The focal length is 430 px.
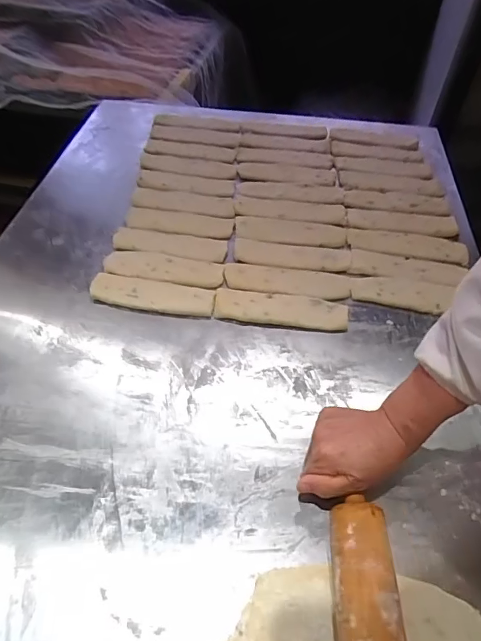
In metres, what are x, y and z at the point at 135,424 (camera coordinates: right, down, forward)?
(-0.127, 0.127, 0.518)

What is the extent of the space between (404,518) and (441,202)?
59.6 cm

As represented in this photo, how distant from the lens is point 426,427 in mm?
413

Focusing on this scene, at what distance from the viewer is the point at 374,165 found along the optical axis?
0.890 m

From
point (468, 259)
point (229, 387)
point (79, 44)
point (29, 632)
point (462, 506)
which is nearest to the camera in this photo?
point (29, 632)

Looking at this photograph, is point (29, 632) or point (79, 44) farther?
point (79, 44)

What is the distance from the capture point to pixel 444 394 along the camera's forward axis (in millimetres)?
406

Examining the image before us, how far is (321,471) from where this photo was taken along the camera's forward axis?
423 mm

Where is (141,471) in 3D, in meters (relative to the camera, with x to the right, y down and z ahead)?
(-0.111, 0.169, 0.478)

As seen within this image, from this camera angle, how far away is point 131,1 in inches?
55.05

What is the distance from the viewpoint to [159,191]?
804mm

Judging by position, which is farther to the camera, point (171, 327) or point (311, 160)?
point (311, 160)

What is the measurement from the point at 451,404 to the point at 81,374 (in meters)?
0.440

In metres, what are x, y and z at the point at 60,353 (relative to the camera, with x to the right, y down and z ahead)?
(-0.245, 0.045, 0.582)

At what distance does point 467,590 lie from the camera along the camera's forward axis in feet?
1.356

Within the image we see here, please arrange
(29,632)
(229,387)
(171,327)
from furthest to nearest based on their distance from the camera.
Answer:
(171,327) → (229,387) → (29,632)

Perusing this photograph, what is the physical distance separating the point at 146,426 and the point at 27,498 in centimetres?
14.3

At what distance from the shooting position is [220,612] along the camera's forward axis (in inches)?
15.50

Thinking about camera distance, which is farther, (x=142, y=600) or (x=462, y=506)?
(x=462, y=506)

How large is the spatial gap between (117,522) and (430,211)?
2.357 ft

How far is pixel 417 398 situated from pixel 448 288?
12.00 inches

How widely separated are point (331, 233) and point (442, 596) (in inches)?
21.18

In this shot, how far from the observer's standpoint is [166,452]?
0.495 meters
